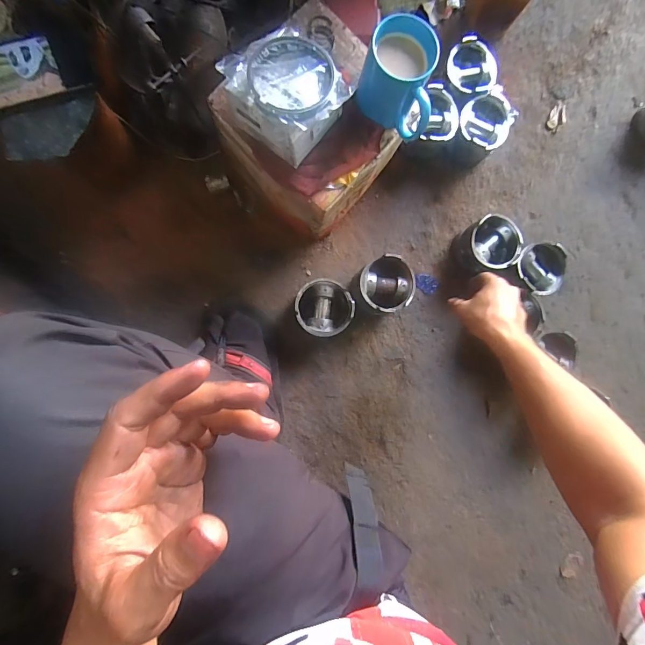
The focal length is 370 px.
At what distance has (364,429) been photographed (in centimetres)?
68.0

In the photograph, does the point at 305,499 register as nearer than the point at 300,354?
Yes

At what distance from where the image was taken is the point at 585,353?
2.433ft

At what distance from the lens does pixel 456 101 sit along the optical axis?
653mm

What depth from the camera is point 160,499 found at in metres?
0.21

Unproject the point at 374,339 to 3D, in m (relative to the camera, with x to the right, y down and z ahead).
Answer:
(0.097, 0.033, 0.687)

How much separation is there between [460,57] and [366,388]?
2.092 ft

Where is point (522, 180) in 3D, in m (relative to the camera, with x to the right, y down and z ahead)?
(0.403, -0.285, 0.742)

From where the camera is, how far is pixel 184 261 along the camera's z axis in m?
0.65

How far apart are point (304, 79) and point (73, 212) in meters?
0.45

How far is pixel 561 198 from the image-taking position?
2.463ft

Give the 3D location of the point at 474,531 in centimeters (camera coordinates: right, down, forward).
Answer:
(28.8, 39.6, 69.8)

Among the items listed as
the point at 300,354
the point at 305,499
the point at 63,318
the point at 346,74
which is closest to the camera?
the point at 63,318

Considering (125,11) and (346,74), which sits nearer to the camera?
(125,11)

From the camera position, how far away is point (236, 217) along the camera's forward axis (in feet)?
2.15

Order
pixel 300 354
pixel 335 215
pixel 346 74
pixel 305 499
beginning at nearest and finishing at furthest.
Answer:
1. pixel 305 499
2. pixel 346 74
3. pixel 335 215
4. pixel 300 354

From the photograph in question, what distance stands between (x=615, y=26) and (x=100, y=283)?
1.15m

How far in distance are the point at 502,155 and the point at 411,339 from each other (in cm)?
41.5

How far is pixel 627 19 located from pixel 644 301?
0.60 meters

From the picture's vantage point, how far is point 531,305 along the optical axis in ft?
2.13

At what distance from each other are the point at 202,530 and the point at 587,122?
99.0 centimetres

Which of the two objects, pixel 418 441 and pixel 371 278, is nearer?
pixel 371 278

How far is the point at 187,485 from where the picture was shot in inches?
8.83
